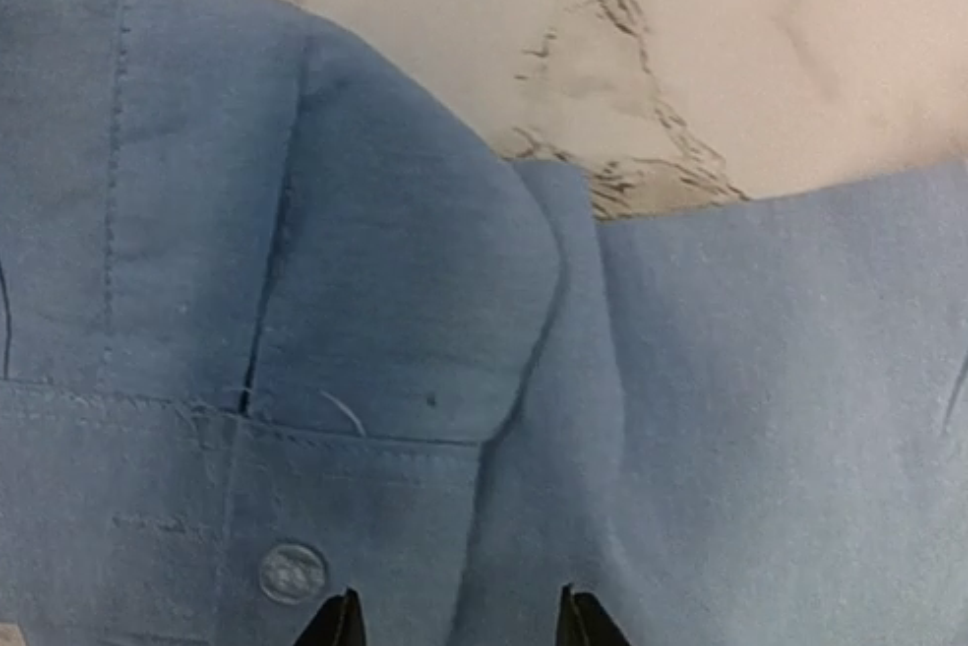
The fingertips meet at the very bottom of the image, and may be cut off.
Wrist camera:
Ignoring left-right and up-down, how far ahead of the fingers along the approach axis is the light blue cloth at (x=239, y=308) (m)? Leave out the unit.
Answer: 0.030
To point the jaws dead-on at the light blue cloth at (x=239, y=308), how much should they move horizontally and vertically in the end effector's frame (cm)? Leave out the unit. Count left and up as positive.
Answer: [3.6, 4.0]
